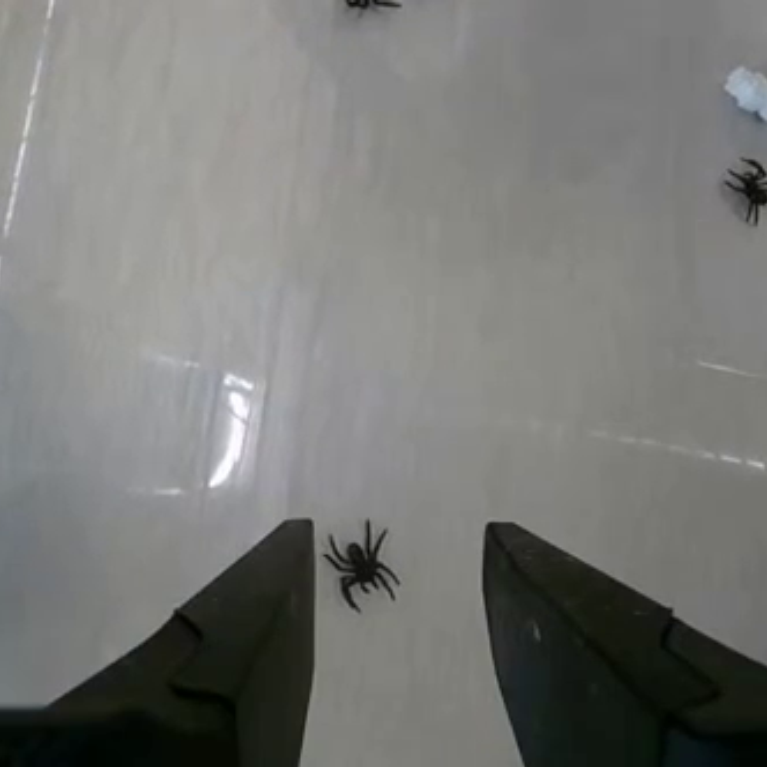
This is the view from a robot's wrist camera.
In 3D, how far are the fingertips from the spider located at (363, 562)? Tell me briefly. Approximately 18.8 cm.
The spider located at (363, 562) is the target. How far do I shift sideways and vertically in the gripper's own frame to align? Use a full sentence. Move the gripper 0.1 cm to the right and 9.6 cm down.
